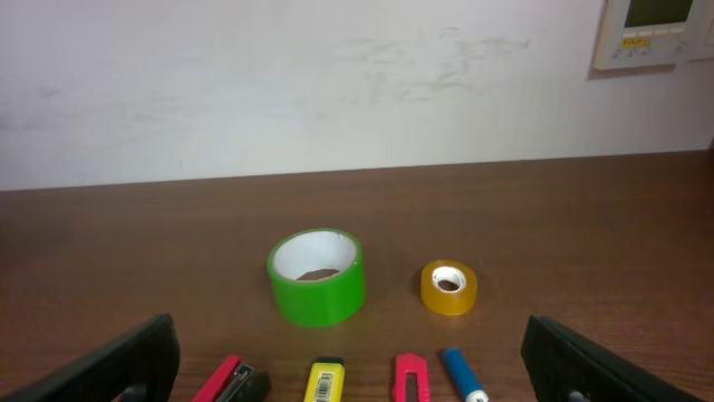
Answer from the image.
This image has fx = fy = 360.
For the green-rimmed tape roll at pixel 318,302 to have a larger x coordinate than the yellow tape roll at pixel 452,302, which way must the x-axis increase across the image: left or right?
Left
Dragging a cursor across the photo from the left edge to the right edge, which would it pass first, the yellow tape roll at pixel 452,302 or the green-rimmed tape roll at pixel 318,302?
The green-rimmed tape roll
